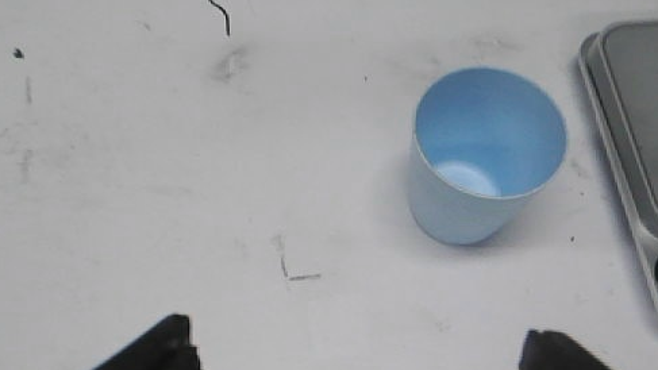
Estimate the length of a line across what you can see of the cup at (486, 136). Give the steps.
Real size ~ 9.4 cm
Edges: (412, 211), (537, 86)
Apparent size = sqrt((537 - 412)**2 + (211 - 86)**2) = 177 px
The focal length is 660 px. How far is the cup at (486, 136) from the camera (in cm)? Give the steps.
Distance from the camera = focal length * real size / apparent size = 660 * 9.4 / 177 = 35.1 cm
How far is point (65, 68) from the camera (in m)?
0.407
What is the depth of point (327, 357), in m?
0.345
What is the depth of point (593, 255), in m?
0.383
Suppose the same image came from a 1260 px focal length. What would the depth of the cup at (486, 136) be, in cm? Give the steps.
Distance from the camera = focal length * real size / apparent size = 1260 * 9.4 / 177 = 66.9 cm
